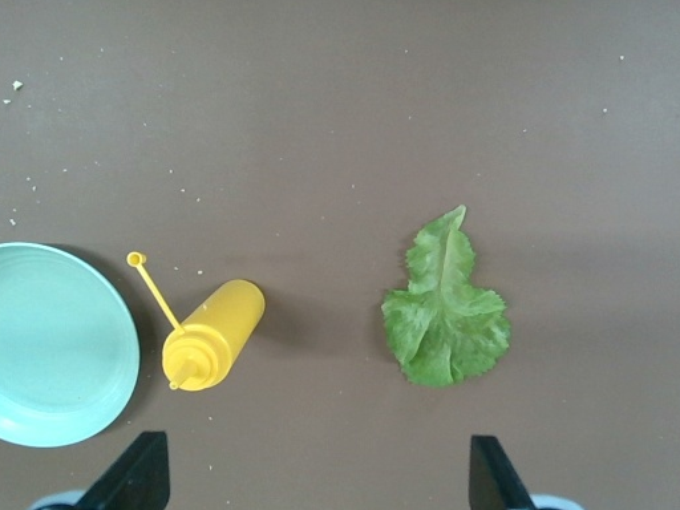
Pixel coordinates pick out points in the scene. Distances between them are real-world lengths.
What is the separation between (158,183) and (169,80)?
0.302ft

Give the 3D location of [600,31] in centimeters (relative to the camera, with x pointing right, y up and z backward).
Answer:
(22.6, 19.4, -43.7)

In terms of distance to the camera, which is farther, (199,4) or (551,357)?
(551,357)

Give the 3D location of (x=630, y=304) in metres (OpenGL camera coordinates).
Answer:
(0.277, -0.048, -0.478)

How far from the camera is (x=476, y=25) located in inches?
17.33

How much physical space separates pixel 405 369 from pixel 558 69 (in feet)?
1.001

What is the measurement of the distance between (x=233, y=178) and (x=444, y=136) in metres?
0.194

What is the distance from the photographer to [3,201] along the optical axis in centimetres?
48.3

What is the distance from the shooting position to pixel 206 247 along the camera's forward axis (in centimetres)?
48.3

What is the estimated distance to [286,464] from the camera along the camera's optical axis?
520 millimetres

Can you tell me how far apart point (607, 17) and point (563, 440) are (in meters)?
0.398

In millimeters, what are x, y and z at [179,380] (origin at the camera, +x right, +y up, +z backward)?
(-101, -80, -327)

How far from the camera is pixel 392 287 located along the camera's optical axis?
48.5 cm

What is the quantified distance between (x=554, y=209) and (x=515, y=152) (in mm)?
64

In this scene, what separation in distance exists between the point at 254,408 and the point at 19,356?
0.760 ft

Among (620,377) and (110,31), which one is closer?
(110,31)

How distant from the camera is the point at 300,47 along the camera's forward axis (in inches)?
17.67

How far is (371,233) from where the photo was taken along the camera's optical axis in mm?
476

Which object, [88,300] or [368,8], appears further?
[88,300]

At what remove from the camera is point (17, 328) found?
1.632ft

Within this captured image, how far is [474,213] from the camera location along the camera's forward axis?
1.539ft
